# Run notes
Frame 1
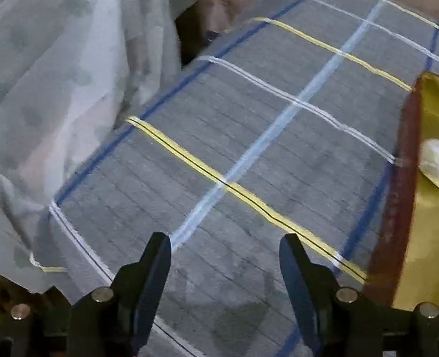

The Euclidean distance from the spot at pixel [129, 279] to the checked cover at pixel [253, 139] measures 17.7 centimeters.
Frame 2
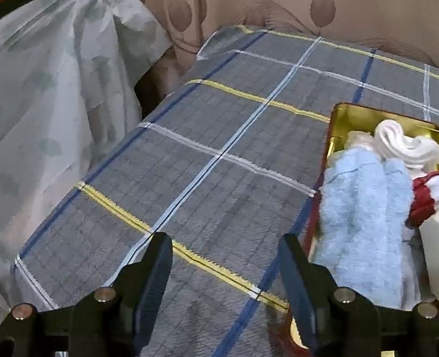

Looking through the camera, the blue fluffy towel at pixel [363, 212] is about 16.5 centimeters away.
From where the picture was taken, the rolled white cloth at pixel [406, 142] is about 20.8 centimeters away.
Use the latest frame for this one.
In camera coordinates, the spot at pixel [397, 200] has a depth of 16.6 centimeters.
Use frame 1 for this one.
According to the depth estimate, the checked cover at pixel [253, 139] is 24.0 centimeters from the camera.
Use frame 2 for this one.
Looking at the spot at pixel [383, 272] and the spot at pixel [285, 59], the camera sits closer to the spot at pixel [383, 272].
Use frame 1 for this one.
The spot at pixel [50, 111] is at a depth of 56.5 centimeters.
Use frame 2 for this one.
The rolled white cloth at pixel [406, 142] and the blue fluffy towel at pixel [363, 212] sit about 9.8 centimeters from each other.
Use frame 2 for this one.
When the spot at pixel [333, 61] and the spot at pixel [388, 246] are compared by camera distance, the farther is the spot at pixel [333, 61].
